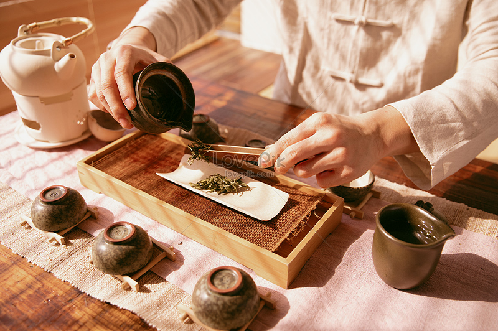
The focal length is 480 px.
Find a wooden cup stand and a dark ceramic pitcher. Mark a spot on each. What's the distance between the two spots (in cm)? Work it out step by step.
Wooden cup stand: pixel (60, 233), depth ≈ 55.6 cm
Dark ceramic pitcher: pixel (408, 244), depth ≈ 45.9 cm
Offset in the image plane ≈ 37.3 cm
Depth offset = 55.6 - 45.9 = 9.7 cm
Total distance = sqrt(offset in the image plane^2 + depth offset^2) = sqrt(37.3^2 + 9.7^2) = 38.5 cm
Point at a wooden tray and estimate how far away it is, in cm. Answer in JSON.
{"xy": [213, 234], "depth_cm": 53.7}
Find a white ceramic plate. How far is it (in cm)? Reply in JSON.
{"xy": [241, 201], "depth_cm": 59.0}
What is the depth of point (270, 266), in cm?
50.5
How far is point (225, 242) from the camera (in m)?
0.531
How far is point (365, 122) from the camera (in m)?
0.548
